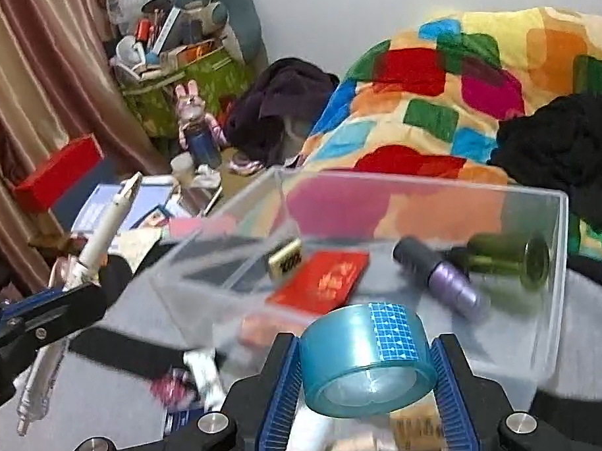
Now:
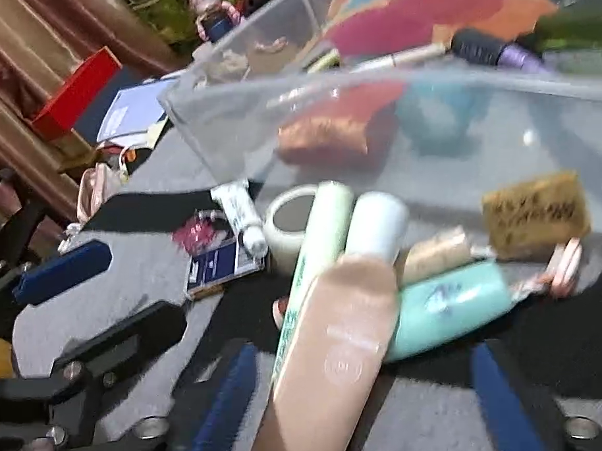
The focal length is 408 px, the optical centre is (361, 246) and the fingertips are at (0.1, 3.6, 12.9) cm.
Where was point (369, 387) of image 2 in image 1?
out of view
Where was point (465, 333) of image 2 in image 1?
out of view
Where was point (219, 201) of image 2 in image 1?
[190, 366]
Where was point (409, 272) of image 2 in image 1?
out of view
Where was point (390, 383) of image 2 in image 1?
out of view
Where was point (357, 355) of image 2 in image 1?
out of view
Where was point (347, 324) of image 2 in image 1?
out of view
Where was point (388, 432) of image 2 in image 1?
out of view
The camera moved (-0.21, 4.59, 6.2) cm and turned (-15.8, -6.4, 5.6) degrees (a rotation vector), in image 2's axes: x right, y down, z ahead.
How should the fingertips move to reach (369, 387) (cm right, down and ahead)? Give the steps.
Same point in image 1: out of view, so can't triangulate
Depth ~ 13.0 cm
Right of the camera ~ 0.3 cm
Down from the camera ~ 4.7 cm
Offset = (right, down, depth) - fingertips = (0.3, 4.7, 13.0) - (0.1, 3.6, 12.9) = (0.2, 1.1, 0.1) cm
Between the fingers? maybe
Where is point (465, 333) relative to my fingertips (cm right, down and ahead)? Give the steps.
Same point in image 1: out of view, so can't triangulate
Depth ~ 14.4 cm
Right of the camera ~ 3.8 cm
Down from the camera ~ 3.2 cm
Offset = (right, down, depth) - fingertips = (3.8, 3.2, 14.4) - (0.1, 3.6, 12.9) = (3.7, -0.4, 1.5) cm
Between the fingers? no
